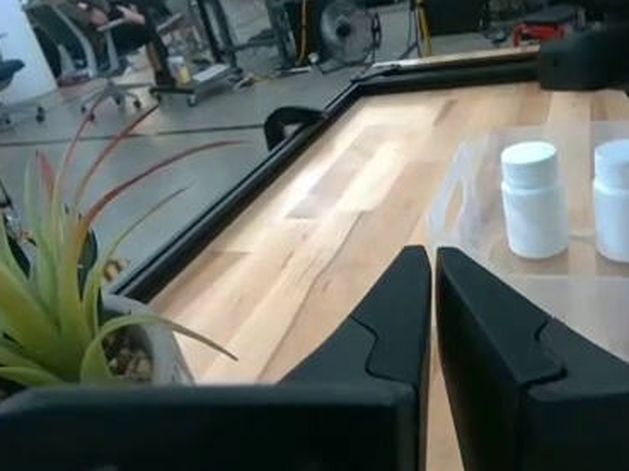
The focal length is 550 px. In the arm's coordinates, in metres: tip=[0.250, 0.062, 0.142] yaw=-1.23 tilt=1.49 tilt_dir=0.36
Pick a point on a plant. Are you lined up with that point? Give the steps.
Plant: pixel (23, 338)
Spot straight below the gripper: below the image
Gap right in the image ~ -0.105 m
Gap up in the image ~ 0.015 m
Image right, in the arm's axes = (cos(yaw), sin(yaw)) = (cos(-1.23), sin(-1.23)) = (0.334, -0.942)
Image up, in the arm's axes = (-sin(yaw), cos(yaw)) = (0.942, 0.334)
Move = gap right * image right + gap up * image up = -0.105 * (0.334, -0.942) + 0.015 * (0.942, 0.334) = (-0.021, 0.104) m
New position = tip + move = (0.250, 0.062) + (-0.021, 0.104) = (0.229, 0.166) m
Length of the move = sqrt((-0.021)**2 + 0.104**2) = 0.106 m
Lined up (within 0.02 m)? 0.106 >= 0.02, so no
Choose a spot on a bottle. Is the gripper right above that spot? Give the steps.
Bottle: pixel (624, 159)
Spot straight below the gripper: below the image
Gap right in the image ~ 0.116 m
Gap up in the image ~ 0.206 m
Image right, in the arm's axes = (cos(yaw), sin(yaw)) = (cos(-1.23), sin(-1.23)) = (0.334, -0.942)
Image up, in the arm's axes = (-sin(yaw), cos(yaw)) = (0.942, 0.334)
Move = gap right * image right + gap up * image up = 0.116 * (0.334, -0.942) + 0.206 * (0.942, 0.334) = (0.233, -0.040) m
New position = tip + move = (0.250, 0.062) + (0.233, -0.040) = (0.483, 0.022) m
Length of the move = sqrt(0.233**2 + (-0.040)**2) = 0.236 m
Lined up (within 0.02 m)? 0.236 >= 0.02, so no
